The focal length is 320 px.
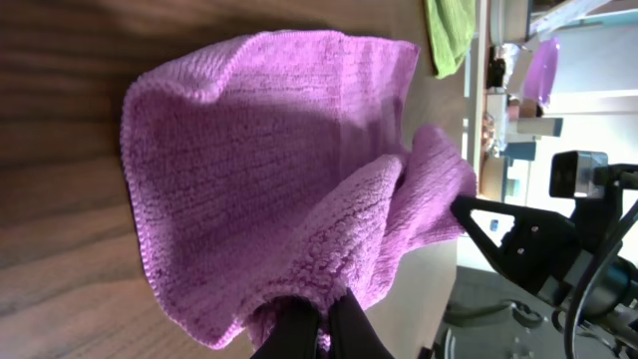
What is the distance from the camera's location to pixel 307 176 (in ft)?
0.675

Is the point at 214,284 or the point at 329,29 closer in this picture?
the point at 214,284

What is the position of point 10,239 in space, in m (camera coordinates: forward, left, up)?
(0.090, 0.087, -0.017)

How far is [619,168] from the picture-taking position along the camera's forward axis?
0.251 meters

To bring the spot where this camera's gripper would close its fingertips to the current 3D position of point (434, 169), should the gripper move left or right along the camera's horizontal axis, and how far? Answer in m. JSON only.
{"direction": "right", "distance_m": 0.094}

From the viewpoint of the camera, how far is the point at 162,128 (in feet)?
0.404

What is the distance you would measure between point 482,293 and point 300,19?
3032mm

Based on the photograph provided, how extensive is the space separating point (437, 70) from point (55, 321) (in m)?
0.526

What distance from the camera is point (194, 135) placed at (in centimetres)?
13.6

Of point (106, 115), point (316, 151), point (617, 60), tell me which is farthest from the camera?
point (617, 60)

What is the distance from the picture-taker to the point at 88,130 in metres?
0.104

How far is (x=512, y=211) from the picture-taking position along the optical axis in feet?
0.871

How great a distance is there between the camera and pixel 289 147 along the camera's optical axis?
0.190 m

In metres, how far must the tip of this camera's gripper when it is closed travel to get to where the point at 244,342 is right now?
0.103

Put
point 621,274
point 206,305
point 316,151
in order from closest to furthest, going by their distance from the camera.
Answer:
1. point 206,305
2. point 316,151
3. point 621,274

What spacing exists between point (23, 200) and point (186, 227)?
55mm

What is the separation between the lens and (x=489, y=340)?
9.423 feet

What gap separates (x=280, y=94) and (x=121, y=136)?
8.8cm

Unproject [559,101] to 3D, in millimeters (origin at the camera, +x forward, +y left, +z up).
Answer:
(2623, -1953, 644)

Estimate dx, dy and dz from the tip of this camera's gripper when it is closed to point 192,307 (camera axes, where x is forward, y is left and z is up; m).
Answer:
(0.035, 0.051, -0.018)

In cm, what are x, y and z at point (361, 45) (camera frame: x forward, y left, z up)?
(25.0, -3.1, 10.4)

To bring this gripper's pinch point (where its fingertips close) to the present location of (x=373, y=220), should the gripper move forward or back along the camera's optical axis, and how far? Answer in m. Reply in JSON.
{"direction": "forward", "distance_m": 0.044}

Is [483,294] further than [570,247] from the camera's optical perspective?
Yes

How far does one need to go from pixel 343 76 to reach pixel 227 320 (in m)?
0.178

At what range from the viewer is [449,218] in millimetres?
283
